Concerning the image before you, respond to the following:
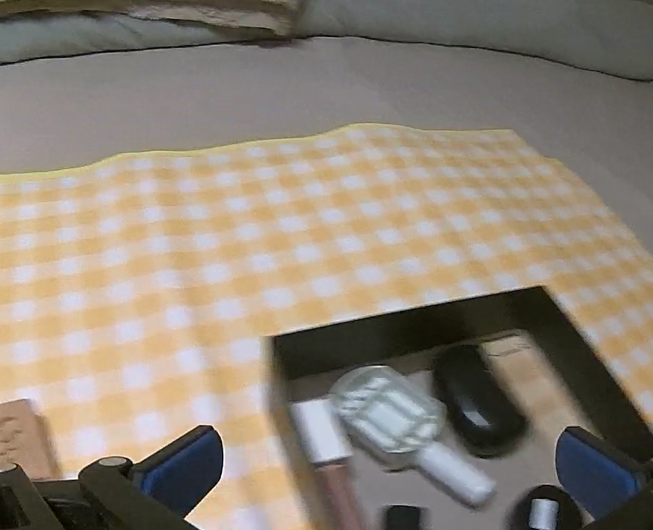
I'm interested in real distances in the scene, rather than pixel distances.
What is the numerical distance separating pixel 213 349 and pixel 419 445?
154 mm

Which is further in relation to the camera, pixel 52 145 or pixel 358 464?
pixel 52 145

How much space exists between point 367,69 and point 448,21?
10.88 inches

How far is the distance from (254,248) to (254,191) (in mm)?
79

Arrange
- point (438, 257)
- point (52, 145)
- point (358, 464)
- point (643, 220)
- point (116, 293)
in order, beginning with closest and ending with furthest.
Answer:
1. point (358, 464)
2. point (116, 293)
3. point (438, 257)
4. point (52, 145)
5. point (643, 220)

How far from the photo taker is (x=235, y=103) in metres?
0.614

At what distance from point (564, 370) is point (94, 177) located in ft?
1.471

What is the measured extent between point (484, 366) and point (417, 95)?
50.7cm

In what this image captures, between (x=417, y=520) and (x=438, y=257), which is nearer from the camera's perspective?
(x=417, y=520)

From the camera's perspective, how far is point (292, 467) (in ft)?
0.904

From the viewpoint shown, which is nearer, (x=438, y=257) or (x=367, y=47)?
(x=438, y=257)

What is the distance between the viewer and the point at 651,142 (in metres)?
0.789

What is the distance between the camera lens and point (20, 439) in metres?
0.245

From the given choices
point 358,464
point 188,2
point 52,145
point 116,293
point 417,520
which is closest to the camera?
point 417,520

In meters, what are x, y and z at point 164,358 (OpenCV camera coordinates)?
(-0.111, 0.061, 0.328)

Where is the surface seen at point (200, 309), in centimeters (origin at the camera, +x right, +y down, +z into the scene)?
(-9.3, 3.1, 36.5)

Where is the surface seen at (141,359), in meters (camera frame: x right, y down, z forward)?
(-0.127, 0.062, 0.324)

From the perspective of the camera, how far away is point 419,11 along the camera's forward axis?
34.26 inches

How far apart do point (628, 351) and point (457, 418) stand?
0.207 meters

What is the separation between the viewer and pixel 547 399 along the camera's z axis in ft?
1.040

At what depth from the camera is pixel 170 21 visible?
70.9 cm

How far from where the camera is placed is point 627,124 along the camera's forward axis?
82.2 cm

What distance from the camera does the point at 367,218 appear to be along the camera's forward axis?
0.467 m
